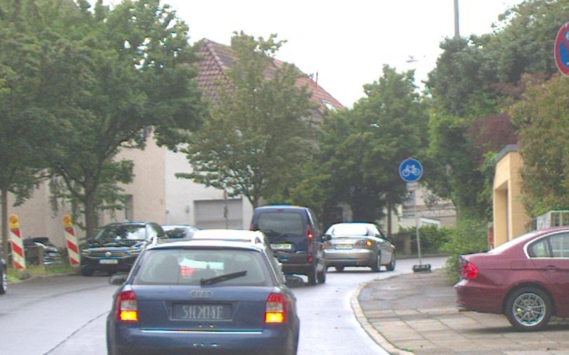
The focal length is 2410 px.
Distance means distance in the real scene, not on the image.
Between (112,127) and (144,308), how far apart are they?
4902 cm

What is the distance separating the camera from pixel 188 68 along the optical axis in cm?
7129

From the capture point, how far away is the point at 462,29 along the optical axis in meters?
55.9

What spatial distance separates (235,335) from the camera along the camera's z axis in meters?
20.6

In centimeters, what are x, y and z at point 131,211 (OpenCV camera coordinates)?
(-492, 109, 7737)

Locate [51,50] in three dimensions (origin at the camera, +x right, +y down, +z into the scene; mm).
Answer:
(-6027, -3277, 62324)

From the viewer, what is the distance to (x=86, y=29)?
71602 millimetres

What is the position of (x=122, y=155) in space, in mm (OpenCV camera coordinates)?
(-4878, -664, 72807)

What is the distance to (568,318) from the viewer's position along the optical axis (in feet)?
108

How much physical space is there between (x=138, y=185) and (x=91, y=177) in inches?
226

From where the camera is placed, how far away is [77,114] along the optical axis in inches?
2498

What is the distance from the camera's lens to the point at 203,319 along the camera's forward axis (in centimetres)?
2050

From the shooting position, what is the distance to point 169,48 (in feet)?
242

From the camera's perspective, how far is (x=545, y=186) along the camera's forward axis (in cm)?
3895
